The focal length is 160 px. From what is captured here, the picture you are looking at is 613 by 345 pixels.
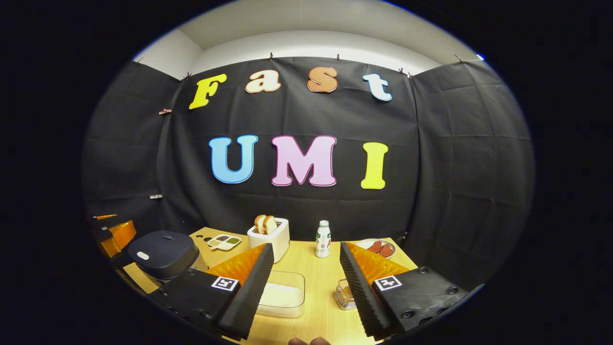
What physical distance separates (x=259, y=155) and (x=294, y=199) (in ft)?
1.150

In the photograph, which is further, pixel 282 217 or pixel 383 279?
pixel 282 217

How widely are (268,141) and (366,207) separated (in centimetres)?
75.2

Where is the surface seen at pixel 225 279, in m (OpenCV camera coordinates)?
(-0.049, 0.070, 0.063)

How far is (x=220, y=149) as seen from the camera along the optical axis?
2.695ft

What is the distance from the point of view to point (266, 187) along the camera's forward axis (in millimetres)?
872

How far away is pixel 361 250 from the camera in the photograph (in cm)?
11.9

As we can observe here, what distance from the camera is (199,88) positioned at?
76.9 centimetres

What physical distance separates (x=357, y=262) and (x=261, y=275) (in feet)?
0.243

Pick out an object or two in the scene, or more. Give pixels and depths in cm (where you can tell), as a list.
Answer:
- rice cooker (160, 254)
- small bottle (323, 238): 61.7 cm
- white toaster (272, 238): 54.6 cm
- chopstick holder (344, 293)
- divided dish (223, 242): 65.5 cm

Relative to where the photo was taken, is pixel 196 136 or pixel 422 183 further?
pixel 422 183

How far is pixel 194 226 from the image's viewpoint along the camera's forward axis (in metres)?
0.805

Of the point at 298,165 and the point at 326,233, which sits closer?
the point at 326,233

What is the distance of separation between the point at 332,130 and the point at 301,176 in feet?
1.200

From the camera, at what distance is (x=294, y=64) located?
857mm

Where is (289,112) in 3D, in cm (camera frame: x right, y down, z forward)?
(-11.3, -44.3, 86.3)

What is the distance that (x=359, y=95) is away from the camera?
2.963 ft

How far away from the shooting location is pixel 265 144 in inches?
33.81
